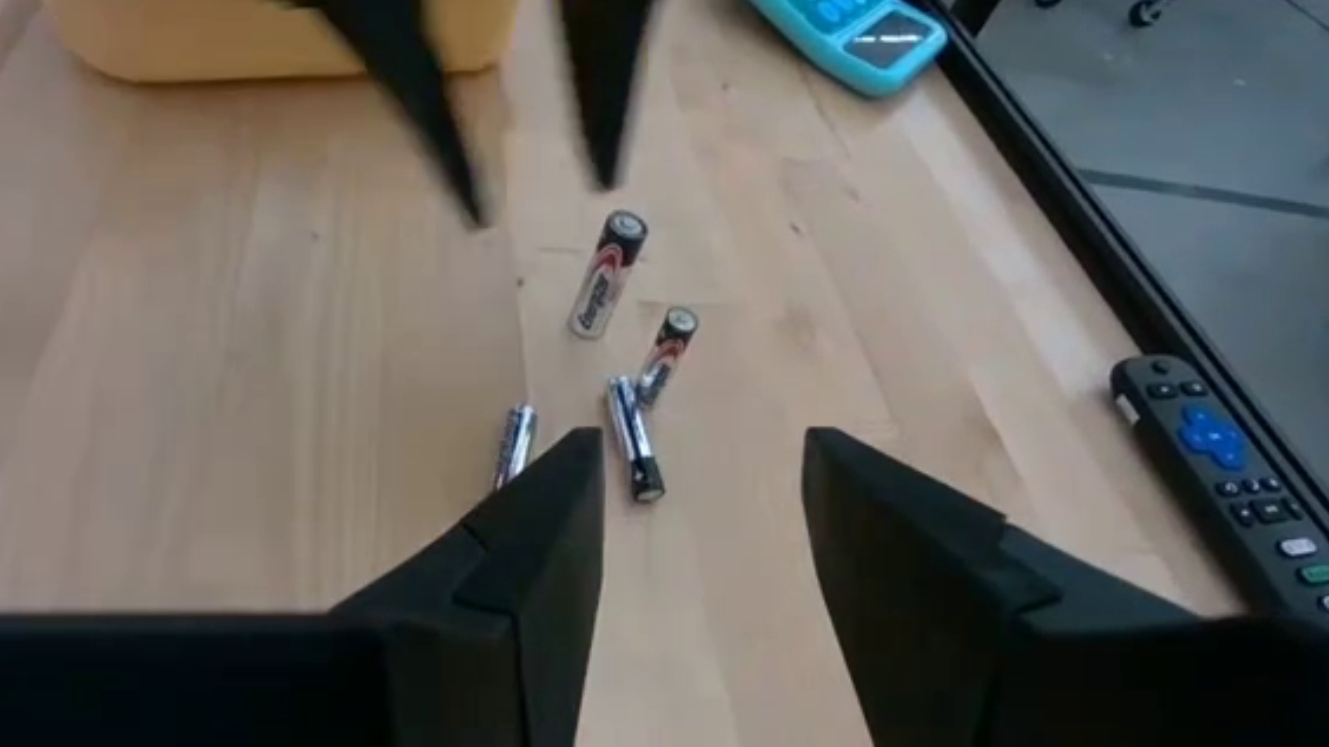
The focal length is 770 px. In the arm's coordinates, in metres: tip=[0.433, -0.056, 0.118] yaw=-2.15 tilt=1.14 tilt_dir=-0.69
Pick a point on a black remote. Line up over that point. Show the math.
Black remote: pixel (1275, 550)
Going straight down, the gripper lands at: (562, 722)
Offset right in the picture ≈ 0.252 m
Offset up in the picture ≈ 0.071 m
Picture right, in the arm's axes = (cos(yaw), sin(yaw)) = (cos(-2.15), sin(-2.15)) = (-0.547, -0.837)
Picture up, in the arm's axes = (-sin(yaw), cos(yaw)) = (0.837, -0.547)
Move = offset right × picture right + offset up × picture up = 0.252 × (-0.547, -0.837) + 0.071 × (0.837, -0.547) = (-0.078, -0.250) m
New position = tip + move = (0.433, -0.056) + (-0.078, -0.250) = (0.355, -0.306) m
Length of the move = √((-0.078)² + (-0.250)²) = 0.262 m
Already lined up (within 0.02 m)? 0.262 ≥ 0.02, so no
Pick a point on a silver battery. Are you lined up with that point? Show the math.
Silver battery: pixel (521, 427)
Going straight down, the gripper lands at: (562, 722)
Offset right in the picture ≈ -0.020 m
Offset up in the picture ≈ 0.081 m
Picture right, in the arm's axes = (cos(yaw), sin(yaw)) = (cos(-2.15), sin(-2.15)) = (-0.547, -0.837)
Picture up, in the arm's axes = (-sin(yaw), cos(yaw)) = (0.837, -0.547)
Move = offset right × picture right + offset up × picture up = -0.020 × (-0.547, -0.837) + 0.081 × (0.837, -0.547) = (0.079, -0.028) m
New position = tip + move = (0.433, -0.056) + (0.079, -0.028) = (0.512, -0.084) m
Length of the move = √(0.079² + (-0.028)²) = 0.084 m
Lined up (within 0.02 m)? 0.084 ≥ 0.02, so no
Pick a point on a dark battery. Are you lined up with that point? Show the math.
Dark battery: pixel (620, 241)
Going straight down, the gripper lands at: (562, 722)
Offset right in the picture ≈ 0.001 m
Offset up in the picture ≈ 0.126 m
Picture right, in the arm's axes = (cos(yaw), sin(yaw)) = (cos(-2.15), sin(-2.15)) = (-0.547, -0.837)
Picture up, in the arm's axes = (-sin(yaw), cos(yaw)) = (0.837, -0.547)
Move = offset right × picture right + offset up × picture up = 0.001 × (-0.547, -0.837) + 0.126 × (0.837, -0.547) = (0.105, -0.070) m
New position = tip + move = (0.433, -0.056) + (0.105, -0.070) = (0.538, -0.126) m
Length of the move = √(0.105² + (-0.070)²) = 0.126 m
Lined up (within 0.02 m)? 0.126 ≥ 0.02, so no
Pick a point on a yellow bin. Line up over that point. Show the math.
Yellow bin: pixel (161, 27)
Going straight down, the gripper lands at: (562, 722)
Offset right in the picture ≈ -0.170 m
Offset up in the picture ≈ 0.209 m
Picture right, in the arm's axes = (cos(yaw), sin(yaw)) = (cos(-2.15), sin(-2.15)) = (-0.547, -0.837)
Picture up, in the arm's axes = (-sin(yaw), cos(yaw)) = (0.837, -0.547)
Move = offset right × picture right + offset up × picture up = -0.170 × (-0.547, -0.837) + 0.209 × (0.837, -0.547) = (0.268, 0.028) m
New position = tip + move = (0.433, -0.056) + (0.268, 0.028) = (0.701, -0.028) m
Length of the move = √(0.268² + 0.028²) = 0.269 m
Already lined up (within 0.02 m)? 0.269 ≥ 0.02, so no
